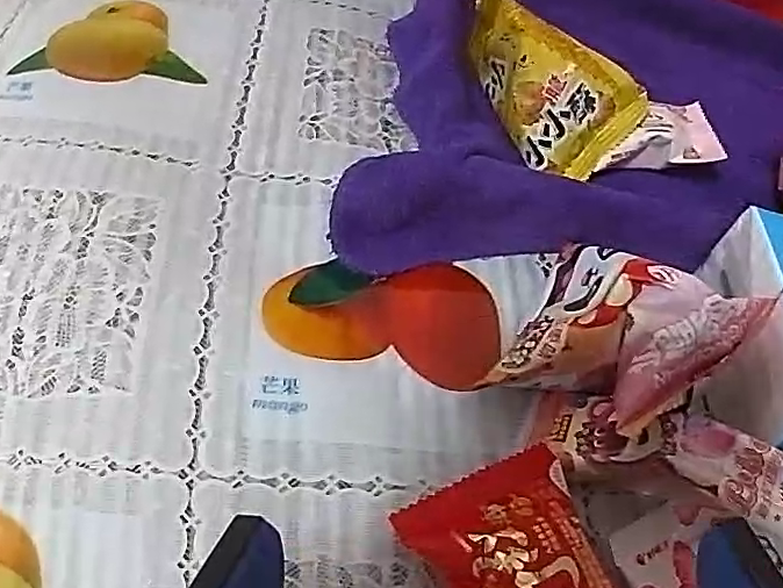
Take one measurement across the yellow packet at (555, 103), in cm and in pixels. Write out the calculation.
Actual span ≈ 7.6 cm
Endpoints: (469, 49), (618, 143)
Apparent span = sqrt((618 - 469)^2 + (143 - 49)^2) = 176 px
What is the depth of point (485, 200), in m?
0.24
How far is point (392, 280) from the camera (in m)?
0.25
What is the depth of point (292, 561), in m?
0.19
